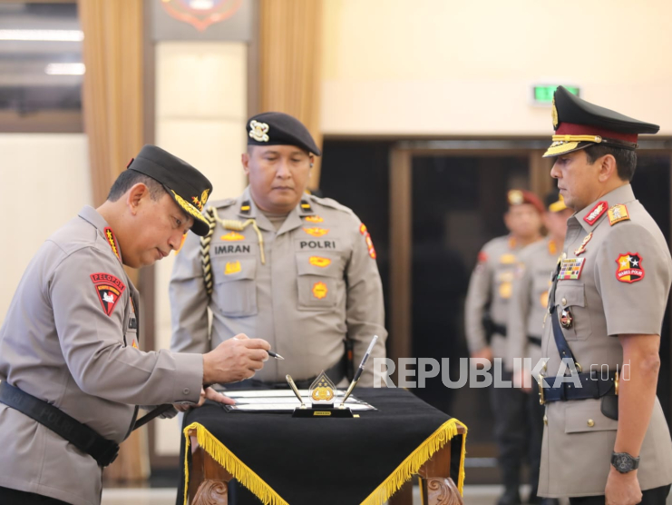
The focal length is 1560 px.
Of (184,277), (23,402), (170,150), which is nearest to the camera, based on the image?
(23,402)

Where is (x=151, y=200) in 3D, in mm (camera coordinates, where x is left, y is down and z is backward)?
(438, -124, -3709)

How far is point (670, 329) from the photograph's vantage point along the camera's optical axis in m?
10.6

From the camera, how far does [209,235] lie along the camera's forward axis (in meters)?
5.39

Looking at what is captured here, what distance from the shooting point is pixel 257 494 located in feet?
11.9

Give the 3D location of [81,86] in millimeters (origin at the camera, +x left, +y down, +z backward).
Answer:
(1556, -1011, -9526)

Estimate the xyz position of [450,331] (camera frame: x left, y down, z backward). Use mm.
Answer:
(-769, 534, -10522)

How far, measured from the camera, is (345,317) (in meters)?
5.53

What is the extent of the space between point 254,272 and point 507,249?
465 cm

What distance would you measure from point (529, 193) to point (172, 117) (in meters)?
2.29

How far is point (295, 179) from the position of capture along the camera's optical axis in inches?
211

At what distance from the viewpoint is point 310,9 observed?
9202mm

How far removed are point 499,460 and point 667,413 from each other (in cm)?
216

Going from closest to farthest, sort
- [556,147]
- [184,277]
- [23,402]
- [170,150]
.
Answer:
1. [23,402]
2. [556,147]
3. [184,277]
4. [170,150]

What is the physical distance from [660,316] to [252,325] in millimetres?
1734

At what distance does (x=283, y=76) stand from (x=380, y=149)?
139 cm

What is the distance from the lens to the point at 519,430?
882 cm

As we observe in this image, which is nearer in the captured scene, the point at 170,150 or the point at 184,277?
the point at 184,277

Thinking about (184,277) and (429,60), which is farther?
(429,60)

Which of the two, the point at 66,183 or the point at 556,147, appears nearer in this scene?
the point at 556,147

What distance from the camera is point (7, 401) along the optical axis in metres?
3.47

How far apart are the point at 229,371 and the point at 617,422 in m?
0.98

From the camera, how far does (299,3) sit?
9194 mm
